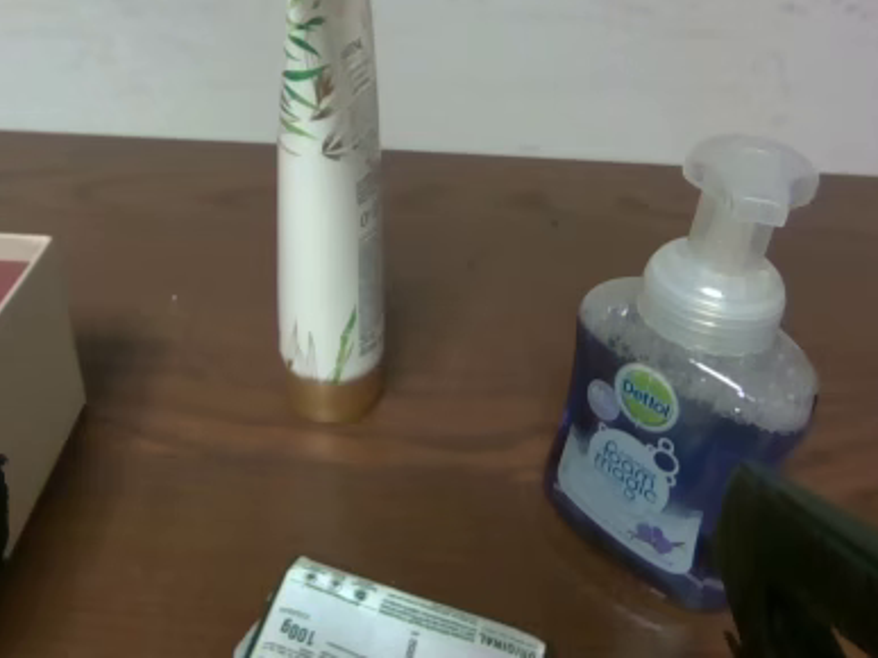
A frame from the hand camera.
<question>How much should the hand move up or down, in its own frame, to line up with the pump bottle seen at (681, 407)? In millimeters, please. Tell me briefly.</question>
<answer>It's 70 mm down in the gripper's frame.</answer>
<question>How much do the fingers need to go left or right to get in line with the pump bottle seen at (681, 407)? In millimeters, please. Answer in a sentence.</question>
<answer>Measured sideways from the fingers, the position of the pump bottle seen at (681, 407) is 102 mm right.</answer>
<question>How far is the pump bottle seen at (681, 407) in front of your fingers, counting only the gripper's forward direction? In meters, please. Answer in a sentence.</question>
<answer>Depth-wise, along the approach, the pump bottle seen at (681, 407) lies in front of the fingers by 0.116 m.</answer>
